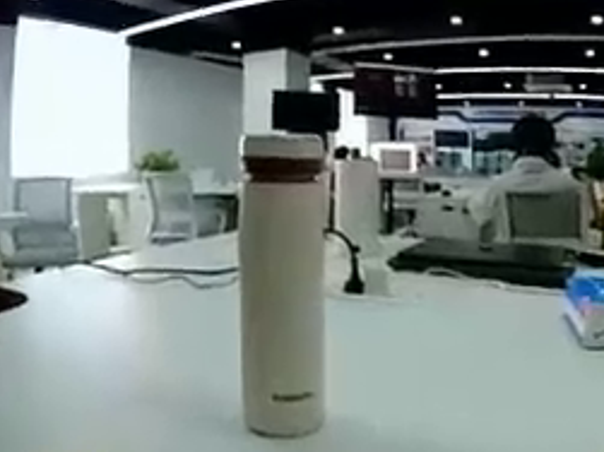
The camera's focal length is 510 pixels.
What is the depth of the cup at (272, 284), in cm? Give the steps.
Real size ~ 6.1 cm
Endpoints: (240, 284), (324, 285)
Size in pixels = sqrt((324 - 240)**2 + (285 - 284)**2) = 84 px
Distance = focal length * real size / size in pixels = 510 * 6.1 / 84 = 37.0 cm
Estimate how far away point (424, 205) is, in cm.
311.2
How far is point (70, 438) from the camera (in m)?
0.344
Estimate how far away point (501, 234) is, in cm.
243.6
